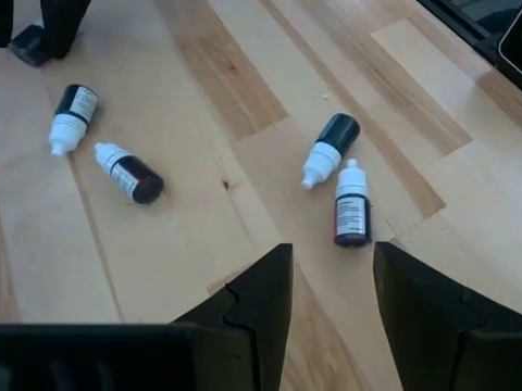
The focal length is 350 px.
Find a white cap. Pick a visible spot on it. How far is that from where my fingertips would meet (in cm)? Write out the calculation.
Where the fingertips would meet: at (336, 260), depth ≈ 11.0 cm
White cap: at (324, 158), depth ≈ 19.2 cm
Forward = object depth − fingertip depth = 19.2 − 11.0 = 8.2 cm
Right of the fingertips ≈ 0.1 cm
Down from the fingertips ≈ -4.1 cm
Total distance = √(forward² + right² + down²) = √(8.2² + 0.1² + (-4.1)²) = 9.2 cm
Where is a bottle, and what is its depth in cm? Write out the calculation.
Location: (133, 175)
Edges: (116, 182), (137, 159)
Apparent size = √((137 − 116)² + (182 − 159)²) = 31 px
Actual size ≈ 1.7 cm
Depth = focal length × actual size ÷ apparent size = 350 × 1.7 ÷ 31 = 19.2 cm
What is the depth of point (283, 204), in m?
0.198
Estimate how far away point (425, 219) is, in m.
0.191
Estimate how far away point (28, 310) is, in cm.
17.5
